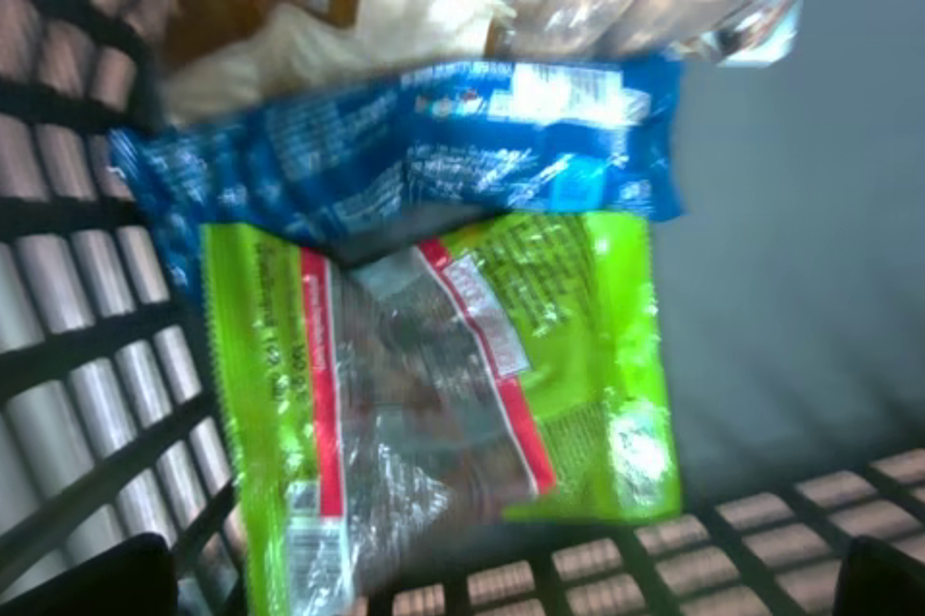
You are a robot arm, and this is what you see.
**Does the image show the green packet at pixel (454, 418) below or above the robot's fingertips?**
Above

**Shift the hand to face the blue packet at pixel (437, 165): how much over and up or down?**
0.019 m to the left; 0.034 m up

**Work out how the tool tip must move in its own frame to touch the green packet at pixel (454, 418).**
0.014 m to the left; 0.046 m down; 0.116 m forward

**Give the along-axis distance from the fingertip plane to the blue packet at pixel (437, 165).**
Approx. 0.150 m

